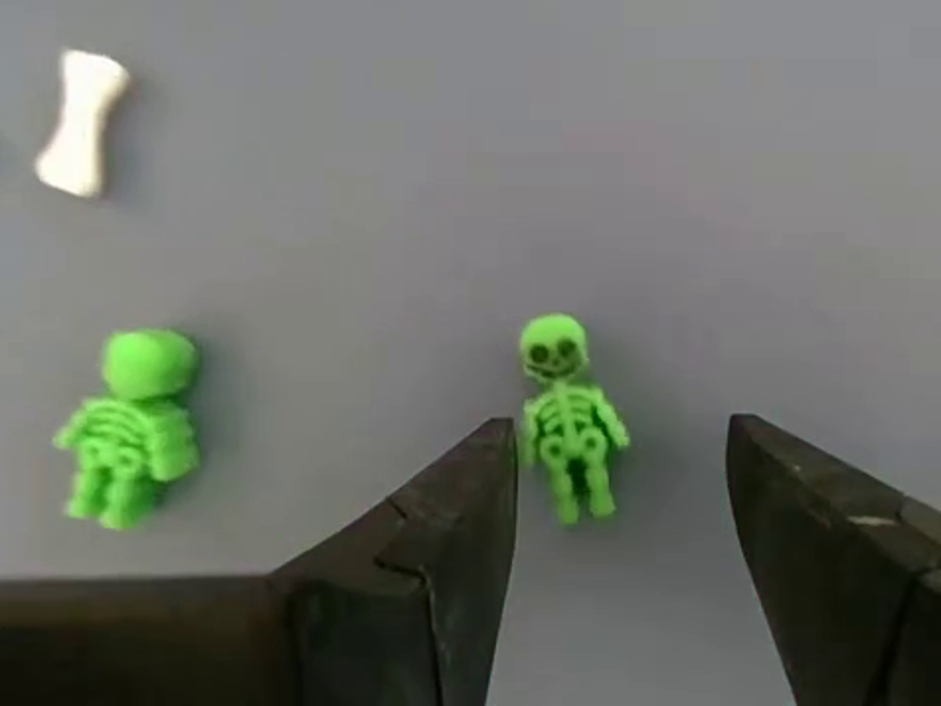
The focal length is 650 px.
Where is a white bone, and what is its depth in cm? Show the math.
Pixel: (80, 93)
Edge pixels: (66, 190), (98, 55)
Apparent span = sqrt((98 - 66)**2 + (190 - 55)**2) = 139 px
Real span ~ 2.5 cm
Distance from the camera = focal length * real span / apparent span = 650 * 2.5 / 139 = 11.7 cm
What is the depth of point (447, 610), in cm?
6.6
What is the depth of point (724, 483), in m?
0.115
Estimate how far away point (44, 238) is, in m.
0.117
